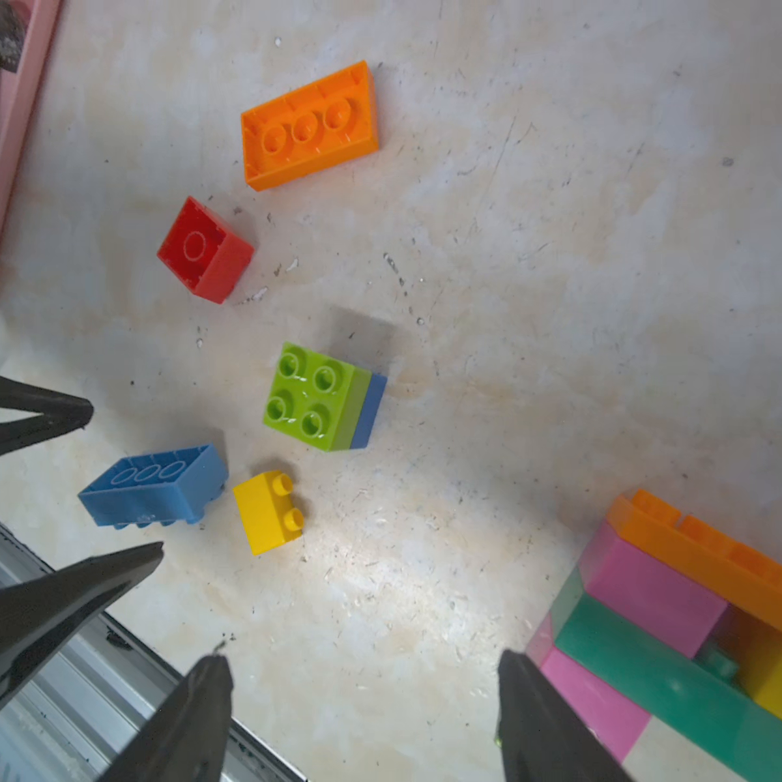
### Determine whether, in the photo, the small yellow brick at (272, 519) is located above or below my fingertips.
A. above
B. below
A

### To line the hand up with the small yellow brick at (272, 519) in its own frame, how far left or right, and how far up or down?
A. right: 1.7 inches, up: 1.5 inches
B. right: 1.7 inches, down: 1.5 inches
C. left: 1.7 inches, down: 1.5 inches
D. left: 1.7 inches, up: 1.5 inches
C

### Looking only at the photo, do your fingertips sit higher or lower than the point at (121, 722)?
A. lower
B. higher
B

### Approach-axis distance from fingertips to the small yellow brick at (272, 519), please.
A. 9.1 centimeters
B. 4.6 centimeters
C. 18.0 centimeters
A

